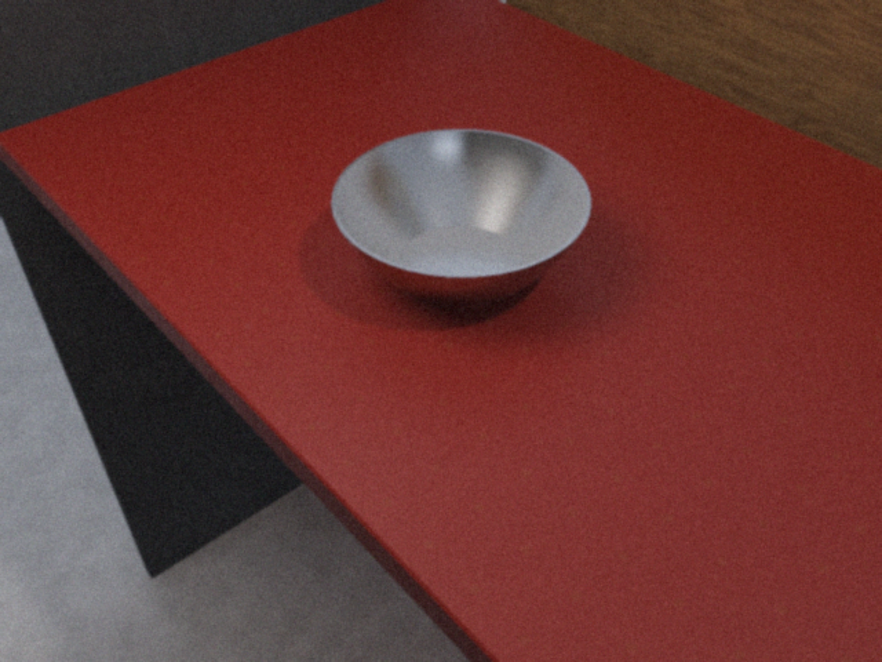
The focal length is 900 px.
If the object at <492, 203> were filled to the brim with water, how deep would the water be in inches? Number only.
2.6

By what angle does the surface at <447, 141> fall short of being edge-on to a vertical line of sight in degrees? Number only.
22

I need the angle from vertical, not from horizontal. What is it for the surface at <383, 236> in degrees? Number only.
38

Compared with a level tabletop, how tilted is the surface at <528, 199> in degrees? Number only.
55

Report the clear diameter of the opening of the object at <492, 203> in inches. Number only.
7.6

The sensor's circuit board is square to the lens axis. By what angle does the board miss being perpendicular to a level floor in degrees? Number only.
43

